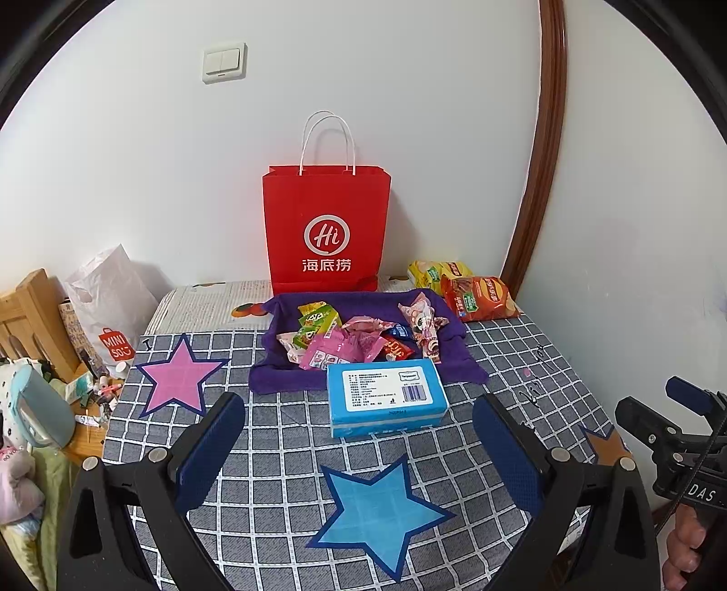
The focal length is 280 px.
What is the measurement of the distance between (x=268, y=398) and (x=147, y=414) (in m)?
0.207

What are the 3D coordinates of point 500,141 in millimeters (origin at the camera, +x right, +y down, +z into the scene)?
(367, -449, 545)

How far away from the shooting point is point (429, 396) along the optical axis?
35.0 centimetres

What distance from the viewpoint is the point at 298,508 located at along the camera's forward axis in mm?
264

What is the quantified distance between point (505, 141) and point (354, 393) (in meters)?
0.704

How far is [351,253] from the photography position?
0.533 metres

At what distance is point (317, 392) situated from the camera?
1.348 ft

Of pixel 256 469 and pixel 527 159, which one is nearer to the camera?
pixel 256 469

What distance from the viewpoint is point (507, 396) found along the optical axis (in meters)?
0.415

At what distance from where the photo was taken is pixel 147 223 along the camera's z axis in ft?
1.592

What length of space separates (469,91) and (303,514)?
840 millimetres

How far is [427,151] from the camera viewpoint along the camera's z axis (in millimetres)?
543

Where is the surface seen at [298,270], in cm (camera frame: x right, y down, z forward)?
(-11.8, -8.9, 54.0)

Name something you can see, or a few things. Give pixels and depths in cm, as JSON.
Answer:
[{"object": "blue tissue box", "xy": [386, 396], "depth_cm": 34.7}, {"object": "desk", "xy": [523, 364], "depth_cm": 48.1}, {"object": "purple cloth tray", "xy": [277, 378], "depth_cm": 38.9}, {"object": "red Haidilao paper bag", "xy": [327, 227], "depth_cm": 48.9}, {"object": "small snack packets", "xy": [350, 339], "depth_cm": 41.9}]

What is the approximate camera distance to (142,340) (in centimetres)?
42.8

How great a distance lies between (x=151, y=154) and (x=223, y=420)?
628 millimetres

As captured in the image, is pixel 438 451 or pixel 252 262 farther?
pixel 252 262
